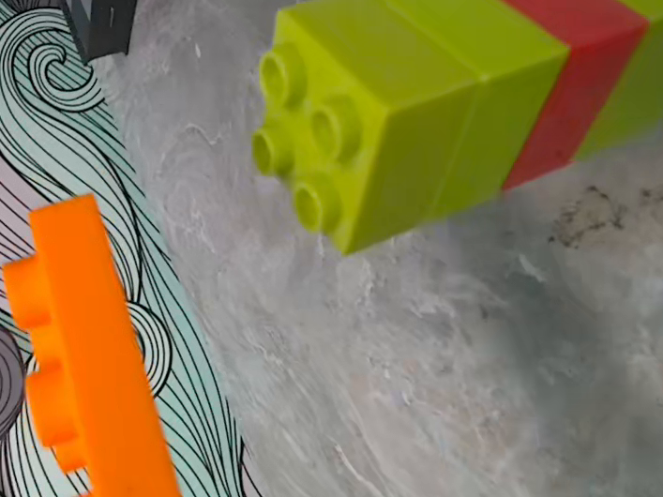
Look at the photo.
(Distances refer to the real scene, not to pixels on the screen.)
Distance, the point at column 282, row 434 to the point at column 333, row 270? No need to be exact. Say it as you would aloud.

Nineteen centimetres

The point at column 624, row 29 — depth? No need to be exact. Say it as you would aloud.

Twelve centimetres

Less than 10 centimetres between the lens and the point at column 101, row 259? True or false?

True

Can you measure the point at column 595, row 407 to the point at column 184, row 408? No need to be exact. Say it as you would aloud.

Forty-six centimetres

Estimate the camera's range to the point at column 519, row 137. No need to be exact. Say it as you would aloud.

Thirteen centimetres

